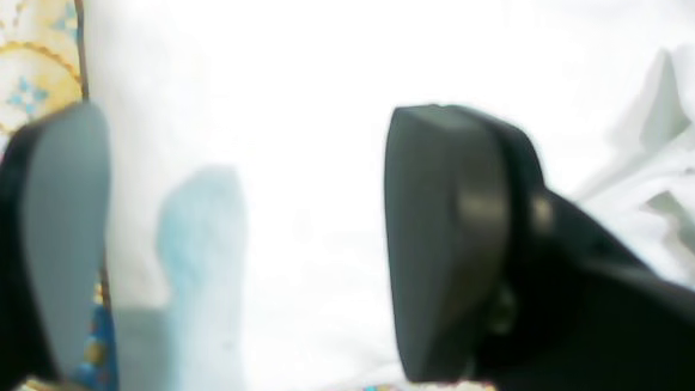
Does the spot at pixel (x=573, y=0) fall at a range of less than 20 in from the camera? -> yes
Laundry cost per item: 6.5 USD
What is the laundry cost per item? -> 6.5 USD
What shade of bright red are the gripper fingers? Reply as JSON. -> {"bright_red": false, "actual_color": "dark grey to black"}
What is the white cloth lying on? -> The white cloth is lying on a colourful patterned surface.
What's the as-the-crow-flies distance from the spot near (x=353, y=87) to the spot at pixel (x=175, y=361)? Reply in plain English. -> I'd say 4.8 in.
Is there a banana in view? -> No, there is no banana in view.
